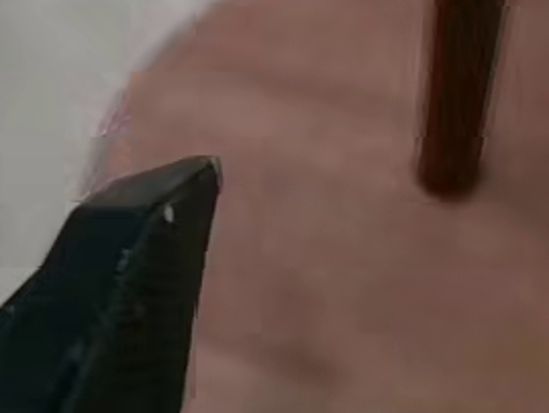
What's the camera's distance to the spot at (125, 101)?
It's 19.0 cm away.

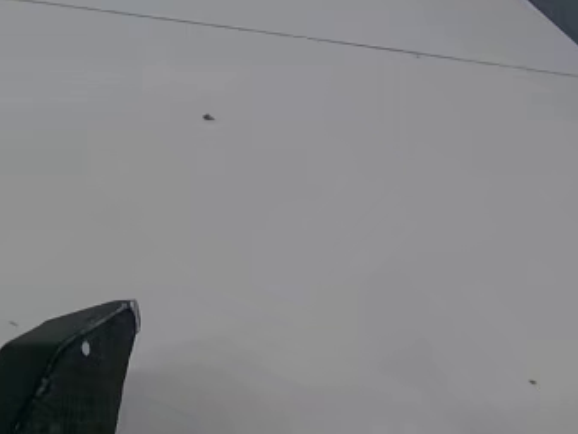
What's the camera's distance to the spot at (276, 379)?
It's 13.3 cm away.

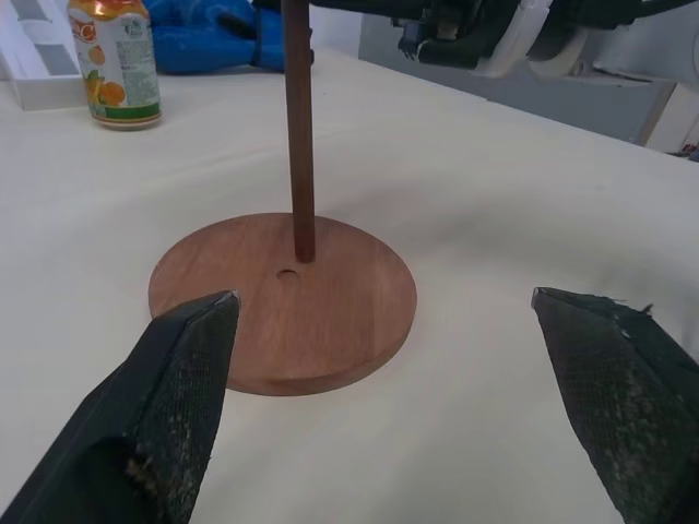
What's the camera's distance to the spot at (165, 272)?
It's 21.7 cm away.

